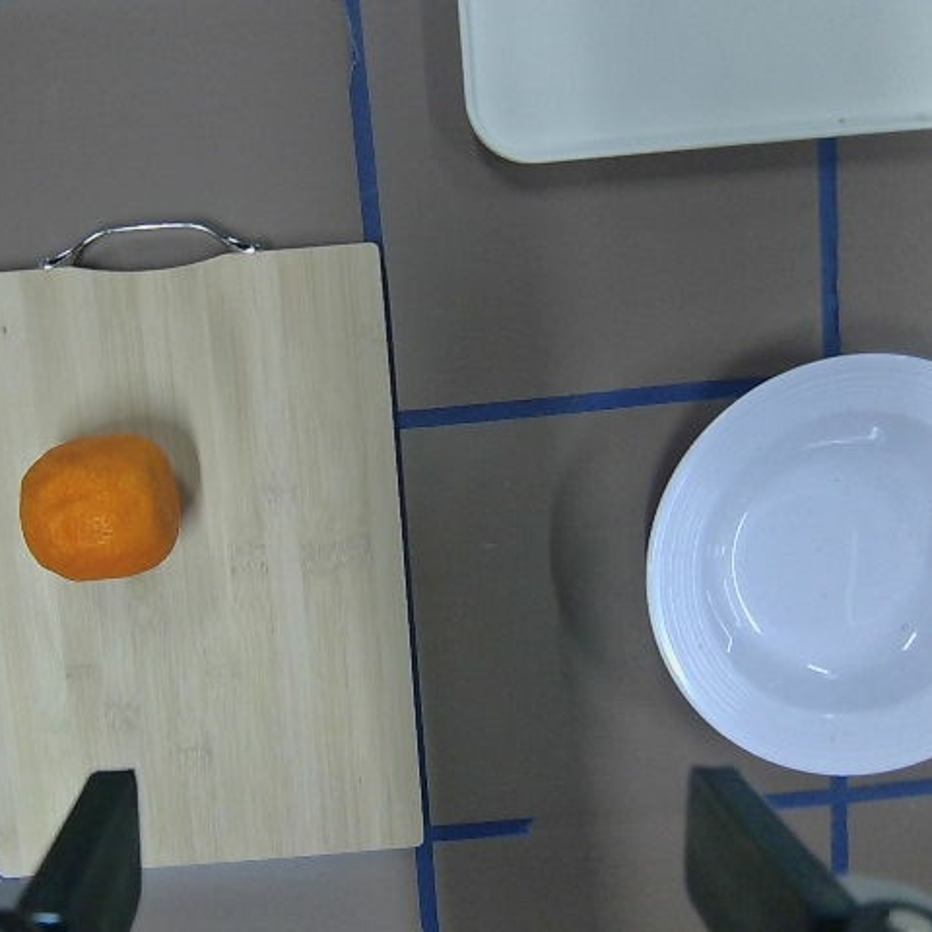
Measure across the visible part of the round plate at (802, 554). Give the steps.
True size ~ 21.6 cm
Edges: (798, 367), (798, 767)
Size in the image = 767 - 367 = 400 px
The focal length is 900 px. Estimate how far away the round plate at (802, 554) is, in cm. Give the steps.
Distance from the camera = focal length * true size / size in the image = 900 * 21.6 / 400 = 48.6 cm
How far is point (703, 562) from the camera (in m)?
0.476
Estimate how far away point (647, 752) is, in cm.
51.7
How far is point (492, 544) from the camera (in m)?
0.500
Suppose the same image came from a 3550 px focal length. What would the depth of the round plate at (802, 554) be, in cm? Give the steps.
Distance from the camera = focal length * true size / size in the image = 3550 * 21.6 / 400 = 191.7 cm
